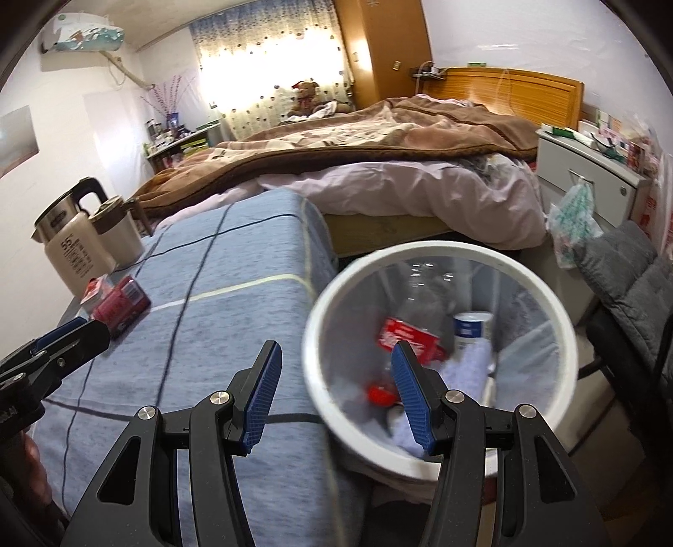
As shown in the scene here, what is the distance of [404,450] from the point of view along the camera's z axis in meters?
0.19

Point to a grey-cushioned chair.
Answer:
(631,286)

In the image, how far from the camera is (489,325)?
24.8cm

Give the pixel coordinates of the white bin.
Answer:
(561, 319)

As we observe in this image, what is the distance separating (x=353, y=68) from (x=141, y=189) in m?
2.24

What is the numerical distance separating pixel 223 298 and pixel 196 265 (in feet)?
0.36

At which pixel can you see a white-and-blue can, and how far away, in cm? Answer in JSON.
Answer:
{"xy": [473, 326], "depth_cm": 25.3}

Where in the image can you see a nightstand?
(589, 176)

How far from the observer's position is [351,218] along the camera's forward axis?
675 mm

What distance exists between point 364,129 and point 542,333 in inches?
53.75

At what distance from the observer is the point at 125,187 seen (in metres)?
1.54

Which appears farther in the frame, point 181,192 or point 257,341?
point 181,192

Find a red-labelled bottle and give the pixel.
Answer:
(406, 334)

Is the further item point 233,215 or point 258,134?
point 258,134

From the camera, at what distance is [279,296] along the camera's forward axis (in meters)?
0.26

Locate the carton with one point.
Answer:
[97, 290]

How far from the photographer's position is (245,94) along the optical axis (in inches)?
80.65

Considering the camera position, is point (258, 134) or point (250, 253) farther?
point (258, 134)

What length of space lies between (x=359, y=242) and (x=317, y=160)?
0.849 feet

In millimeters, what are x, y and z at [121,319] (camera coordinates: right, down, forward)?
(-278, 47, 250)

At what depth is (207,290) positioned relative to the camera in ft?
0.94

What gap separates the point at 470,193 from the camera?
641mm

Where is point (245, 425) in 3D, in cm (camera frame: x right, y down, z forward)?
(-2.7, 4.3, 6.7)
